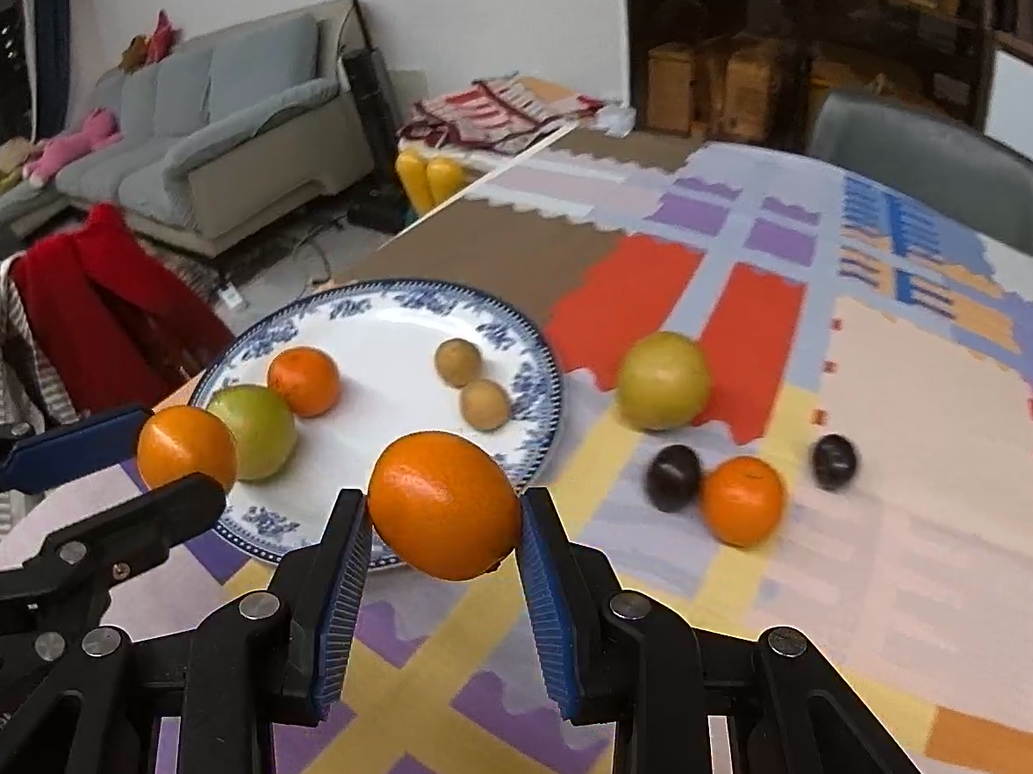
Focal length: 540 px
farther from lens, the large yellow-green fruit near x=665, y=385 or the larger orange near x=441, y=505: The large yellow-green fruit.
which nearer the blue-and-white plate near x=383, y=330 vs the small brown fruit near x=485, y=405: The small brown fruit.
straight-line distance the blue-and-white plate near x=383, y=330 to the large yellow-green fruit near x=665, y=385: 18 cm.
